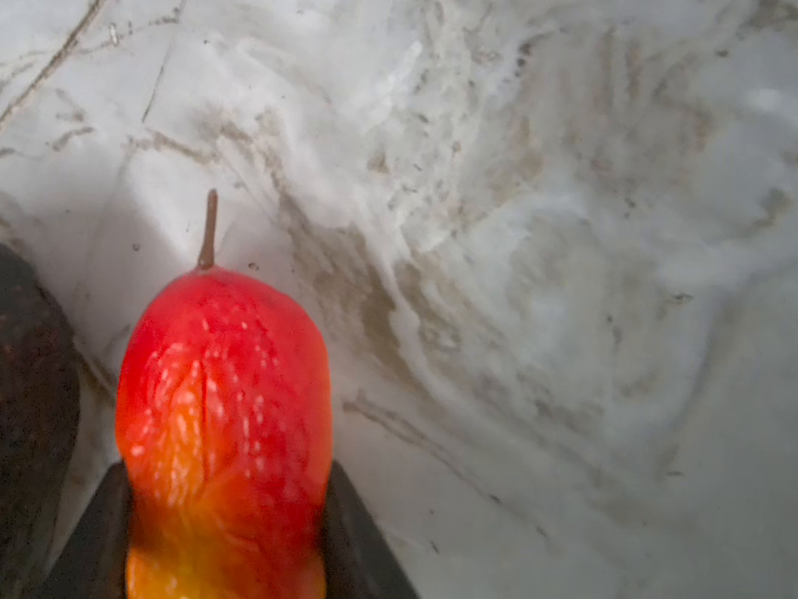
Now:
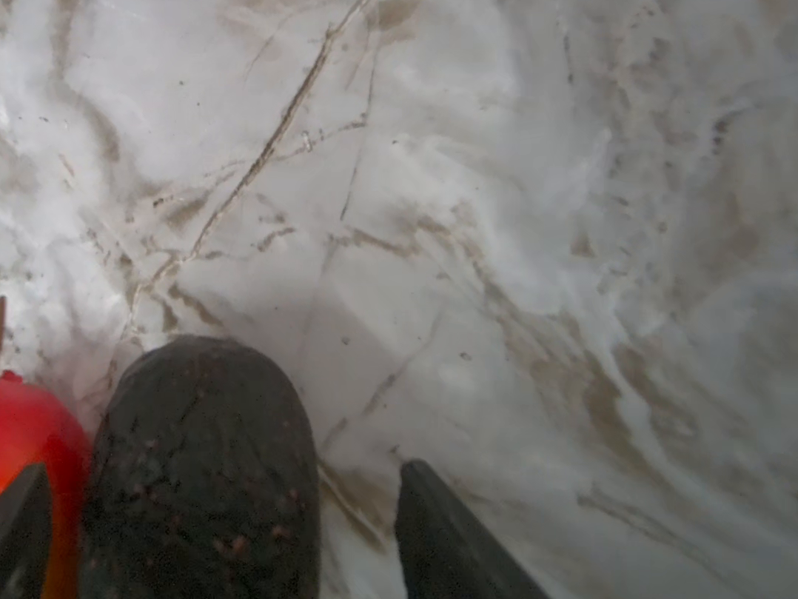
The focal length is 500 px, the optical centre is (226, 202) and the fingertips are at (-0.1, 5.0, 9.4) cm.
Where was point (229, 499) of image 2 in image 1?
out of view
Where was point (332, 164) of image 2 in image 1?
[139, 62]
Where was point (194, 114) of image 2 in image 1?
out of view
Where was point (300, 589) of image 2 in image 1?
out of view
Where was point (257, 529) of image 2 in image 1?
out of view
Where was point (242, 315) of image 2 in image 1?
[31, 217]
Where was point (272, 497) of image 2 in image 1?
out of view
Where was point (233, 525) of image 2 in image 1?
out of view
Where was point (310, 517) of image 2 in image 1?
[23, 414]
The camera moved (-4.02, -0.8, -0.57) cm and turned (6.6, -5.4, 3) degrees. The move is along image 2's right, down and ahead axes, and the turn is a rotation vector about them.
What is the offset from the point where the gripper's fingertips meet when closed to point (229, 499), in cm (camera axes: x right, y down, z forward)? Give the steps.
Same point in image 1: out of view, so can't triangulate
Estimated depth: about 8.2 cm
Right of the camera: about 0.1 cm
Down from the camera: about 4.5 cm
From the fingertips = (right, down, depth) - fingertips = (0.1, 4.5, 8.2) - (-0.1, 5.0, 9.4) = (0.2, -0.5, -1.2) cm
Would the fingertips close on that exact spot? maybe
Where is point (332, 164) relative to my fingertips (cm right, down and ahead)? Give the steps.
Same point in image 1: (139, 62)
Lens distortion: small
Corrected for the turn = (139, 62) rotated by (-6.6, 5.4, -3) degrees = (183, 127)
Parallax in x = 183 - 332 = -149 px
Pixels from centre = 183 - 226 = -43 px
Depth = (focal length * move right - pixels from centre * move ahead) / parallax = (500 * (-4.02) - (-43) * (-0.57)) / (-149) = (-2010 - 24.51) / (-149) = -2034.51 / (-149) = 13.7 cm
Right of the camera = (x - centre x) * depth / focal length = (332 - 226) * 13.7 / 500 = 2.9 cm
Down from the camera = (y - centre y) * depth / focal length = (164 - 202) * 13.7 / 500 = -1.0 cm
From the fingertips = (right, down, depth) - fingertips = (2.9, -1.0, 13.7) - (-0.1, 5.0, 9.4) = (3.0, -6.0, 4.3) cm
Would the fingertips close on that exact spot? no
